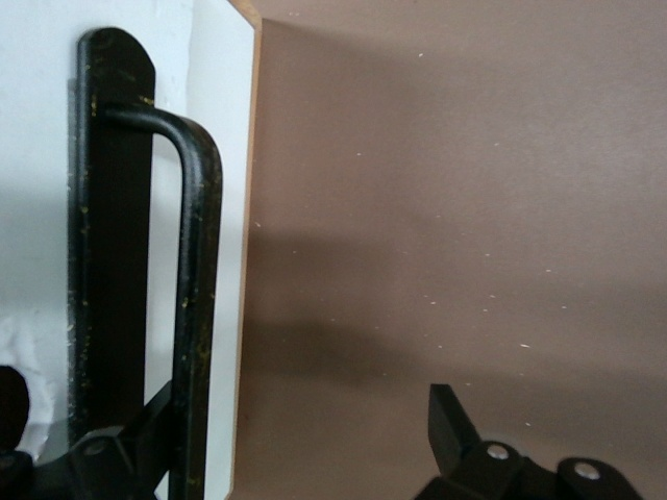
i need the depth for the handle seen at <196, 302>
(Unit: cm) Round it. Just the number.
12
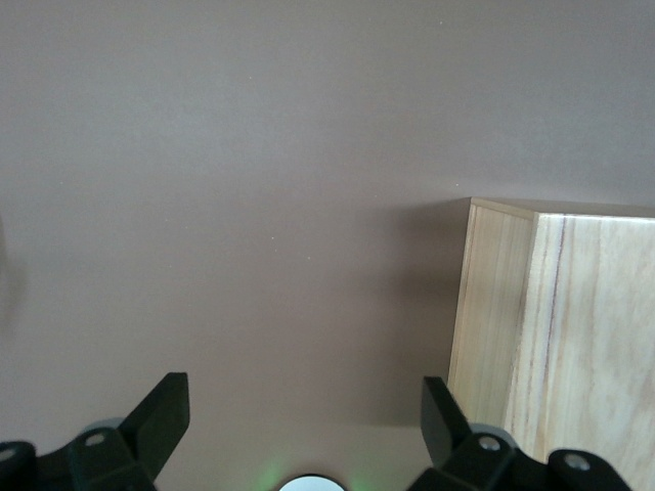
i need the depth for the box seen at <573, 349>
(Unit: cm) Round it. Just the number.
45
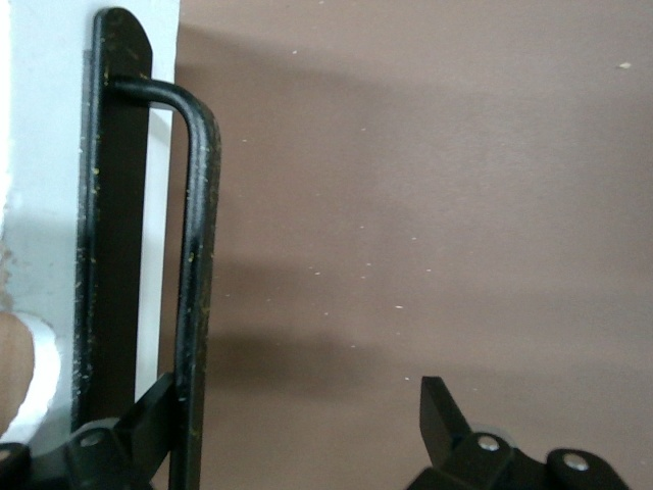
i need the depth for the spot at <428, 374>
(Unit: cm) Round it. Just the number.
28
